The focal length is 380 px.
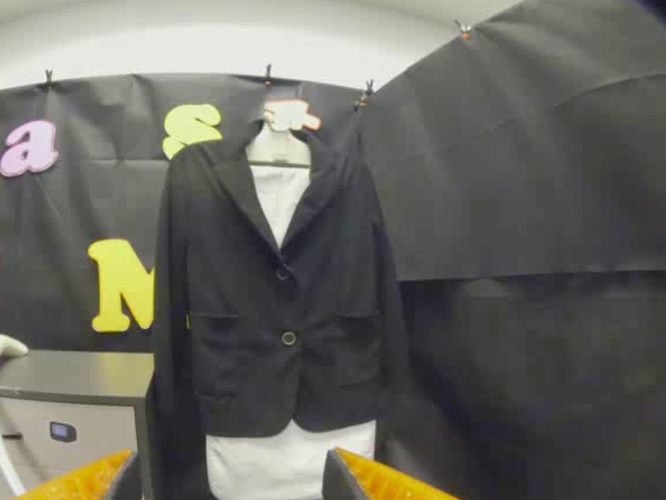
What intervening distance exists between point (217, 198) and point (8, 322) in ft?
2.69

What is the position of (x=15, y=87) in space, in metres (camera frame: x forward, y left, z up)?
(0.839, 1.025, 0.751)

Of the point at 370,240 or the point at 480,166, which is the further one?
the point at 480,166

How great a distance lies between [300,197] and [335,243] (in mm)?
119

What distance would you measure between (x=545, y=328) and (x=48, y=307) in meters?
1.28

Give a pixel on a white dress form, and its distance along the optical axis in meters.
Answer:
(288, 464), 0.555 meters

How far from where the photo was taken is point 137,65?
1044 mm

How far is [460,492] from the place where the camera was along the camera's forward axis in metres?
0.77

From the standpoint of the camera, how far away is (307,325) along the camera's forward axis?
62.4 cm

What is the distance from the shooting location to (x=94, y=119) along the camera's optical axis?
3.154ft

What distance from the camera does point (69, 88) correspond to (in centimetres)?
92.2

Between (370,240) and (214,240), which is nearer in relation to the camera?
(214,240)

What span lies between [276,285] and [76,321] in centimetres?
69.8

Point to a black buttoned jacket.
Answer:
(281, 288)

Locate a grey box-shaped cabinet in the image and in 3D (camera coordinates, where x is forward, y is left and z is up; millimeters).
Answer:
[44, 429], at (359, 407, -292)

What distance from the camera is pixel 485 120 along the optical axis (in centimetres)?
81.2

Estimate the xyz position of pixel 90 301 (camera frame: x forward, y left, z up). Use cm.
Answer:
(90.0, 68.9, -15.3)

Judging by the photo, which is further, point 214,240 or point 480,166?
point 480,166

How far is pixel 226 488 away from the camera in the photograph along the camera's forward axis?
20.10 inches

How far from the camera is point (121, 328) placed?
3.067 feet
